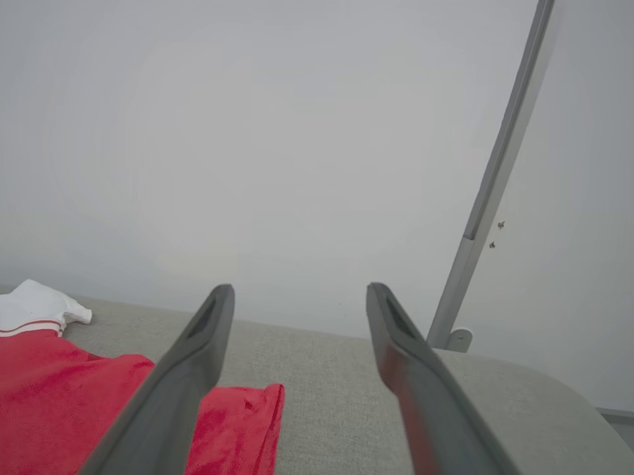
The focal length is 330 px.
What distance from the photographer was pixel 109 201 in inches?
20.68

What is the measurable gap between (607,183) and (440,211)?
10.83 inches

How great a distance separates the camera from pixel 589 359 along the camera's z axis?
664 millimetres

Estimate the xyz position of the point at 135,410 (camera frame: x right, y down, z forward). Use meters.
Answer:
(-0.037, 0.036, 0.063)

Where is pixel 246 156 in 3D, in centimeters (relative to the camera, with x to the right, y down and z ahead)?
(-11.3, -12.8, 50.4)

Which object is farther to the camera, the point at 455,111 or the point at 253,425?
the point at 455,111

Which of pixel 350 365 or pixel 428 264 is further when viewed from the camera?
pixel 428 264

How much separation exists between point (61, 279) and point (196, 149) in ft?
1.257

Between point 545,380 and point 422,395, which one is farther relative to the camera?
point 545,380

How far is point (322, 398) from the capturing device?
320mm

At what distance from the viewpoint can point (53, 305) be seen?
369 mm

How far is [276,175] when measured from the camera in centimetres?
51.8

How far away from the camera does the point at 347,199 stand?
537 mm

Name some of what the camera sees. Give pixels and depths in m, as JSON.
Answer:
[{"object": "wall", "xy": [201, 131], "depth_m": 0.486}, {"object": "grey metal post", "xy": [493, 197], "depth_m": 0.541}]

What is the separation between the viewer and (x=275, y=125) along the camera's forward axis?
0.487 m

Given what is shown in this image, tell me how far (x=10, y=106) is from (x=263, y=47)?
414 millimetres

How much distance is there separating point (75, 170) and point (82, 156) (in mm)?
30

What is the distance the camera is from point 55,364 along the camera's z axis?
0.281m
